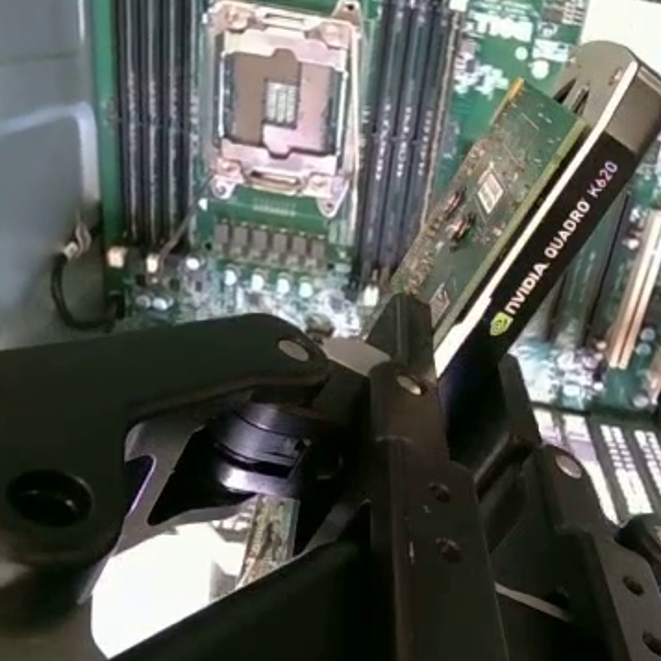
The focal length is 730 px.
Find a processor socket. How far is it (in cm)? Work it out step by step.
Pixel: (282, 71)
Opposite edges: (209, 92), (359, 98)
Apparent span = sqrt((359 - 209)**2 + (98 - 92)**2) = 150 px
Actual span ~ 7.3 cm
Depth = focal length * actual span / apparent span = 730 * 7.3 / 150 = 35.5 cm
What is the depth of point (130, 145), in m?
0.367
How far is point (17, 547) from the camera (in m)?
0.062
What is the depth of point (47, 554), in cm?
6.3
